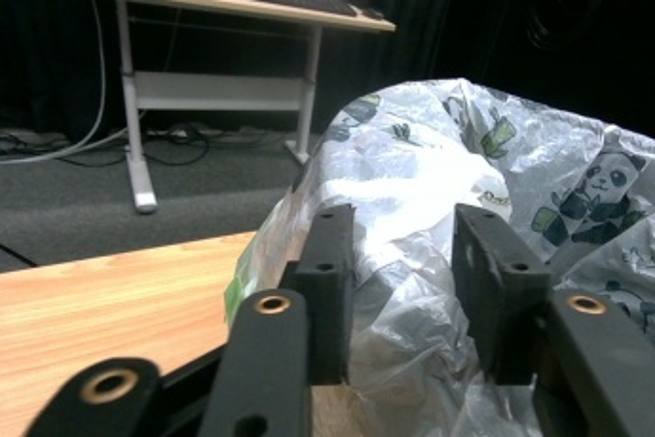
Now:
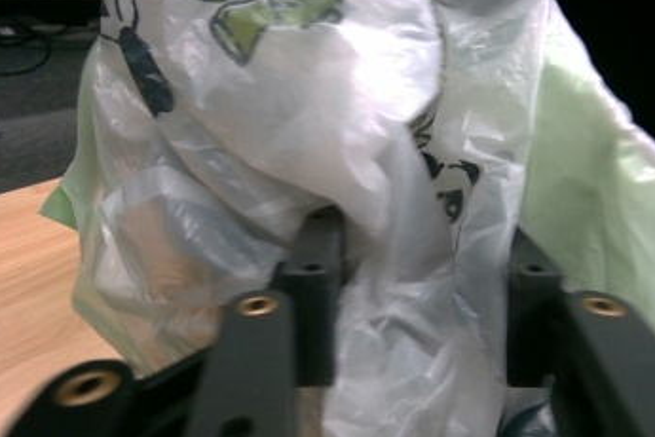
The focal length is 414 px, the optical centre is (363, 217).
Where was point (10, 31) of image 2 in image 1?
[184, 133]
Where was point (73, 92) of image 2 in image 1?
[217, 181]
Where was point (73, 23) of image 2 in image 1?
[229, 129]
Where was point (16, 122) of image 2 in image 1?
[170, 201]
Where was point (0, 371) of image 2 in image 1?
hidden
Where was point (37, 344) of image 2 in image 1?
hidden
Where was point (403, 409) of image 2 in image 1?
out of view
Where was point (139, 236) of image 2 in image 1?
hidden
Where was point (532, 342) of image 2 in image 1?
on the gripper
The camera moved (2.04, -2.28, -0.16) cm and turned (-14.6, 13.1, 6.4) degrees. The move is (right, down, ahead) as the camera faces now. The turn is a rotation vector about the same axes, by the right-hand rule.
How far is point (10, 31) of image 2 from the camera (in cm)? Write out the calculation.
Match in image 1: (184, 133)
Lens distortion: small
With the camera's turn undone = (184, 133) rotated by (14.6, -13.1, -6.4) degrees = (14, 24)
Disparity in y = 24 − 31 = -7 px, too small to triangulate
Depth by eye ≈ 156.9 cm
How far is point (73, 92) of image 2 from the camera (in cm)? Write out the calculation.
Match in image 1: (217, 181)
Lens distortion: small
With the camera's turn undone = (217, 181) rotated by (14.6, -13.1, -6.4) degrees = (76, 84)
Disparity in y = 84 − 92 = -8 px, too small to triangulate
Depth by eye ≈ 147.9 cm
